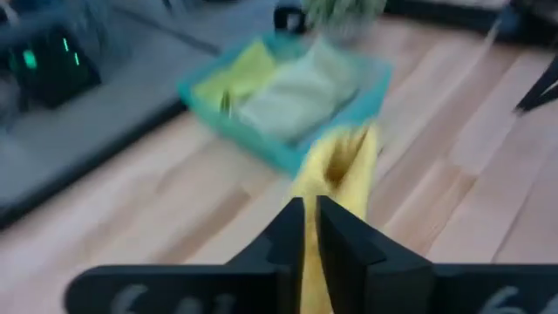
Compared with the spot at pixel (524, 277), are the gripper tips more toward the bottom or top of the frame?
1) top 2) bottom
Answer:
1
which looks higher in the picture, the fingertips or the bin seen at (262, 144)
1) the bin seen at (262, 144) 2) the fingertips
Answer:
1
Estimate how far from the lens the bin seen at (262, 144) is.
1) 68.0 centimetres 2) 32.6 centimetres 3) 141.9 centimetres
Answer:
2
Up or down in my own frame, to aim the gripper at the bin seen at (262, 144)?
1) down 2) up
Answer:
1
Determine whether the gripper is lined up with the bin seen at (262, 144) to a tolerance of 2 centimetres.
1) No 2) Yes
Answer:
1
